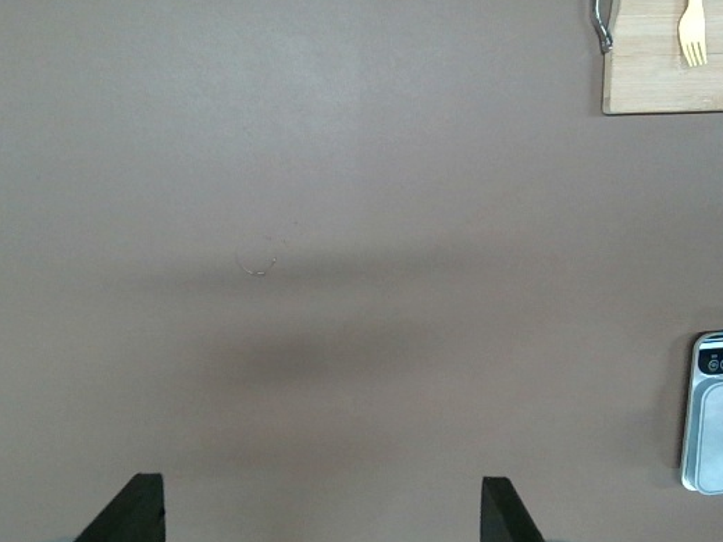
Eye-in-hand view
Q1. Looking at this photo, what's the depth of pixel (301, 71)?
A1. 52.8 cm

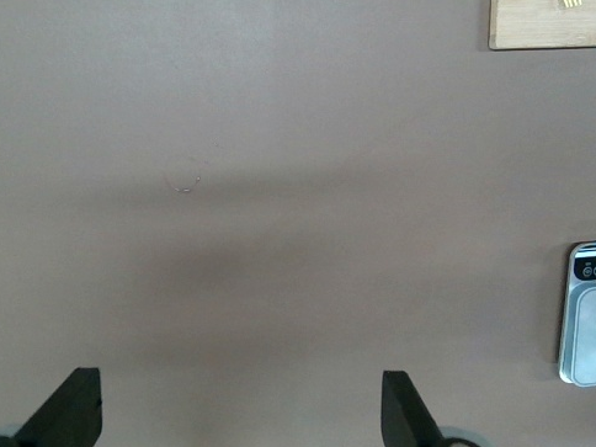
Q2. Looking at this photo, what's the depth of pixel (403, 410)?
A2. 12.7 cm

